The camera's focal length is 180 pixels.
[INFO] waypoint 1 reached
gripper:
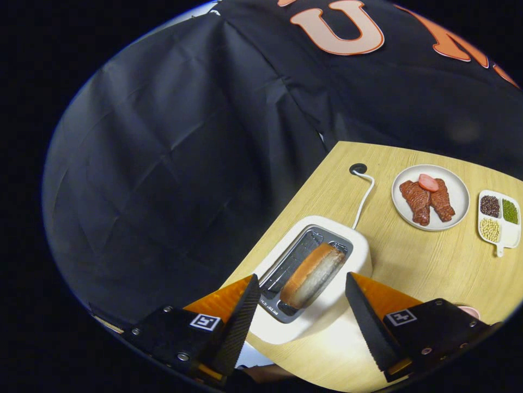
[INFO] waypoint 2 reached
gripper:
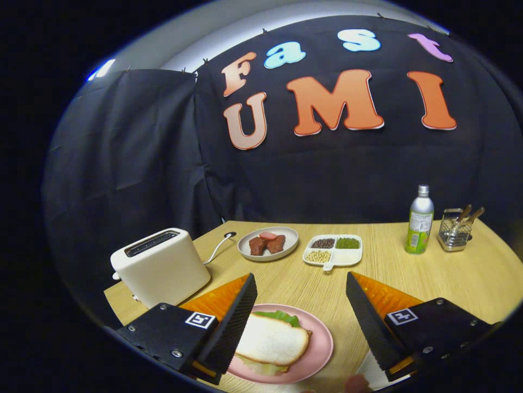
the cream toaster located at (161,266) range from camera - 29.5 cm
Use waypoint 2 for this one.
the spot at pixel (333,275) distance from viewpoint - 32.9 cm
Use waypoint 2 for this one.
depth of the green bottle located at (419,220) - 26.9 cm
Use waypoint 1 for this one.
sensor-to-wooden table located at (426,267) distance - 19.6 cm
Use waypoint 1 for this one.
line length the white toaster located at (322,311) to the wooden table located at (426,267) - 24.0 cm
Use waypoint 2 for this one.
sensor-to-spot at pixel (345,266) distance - 34.3 cm
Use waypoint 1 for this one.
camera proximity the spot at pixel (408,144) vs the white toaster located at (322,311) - the white toaster located at (322,311)
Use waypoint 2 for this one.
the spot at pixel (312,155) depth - 69.9 cm
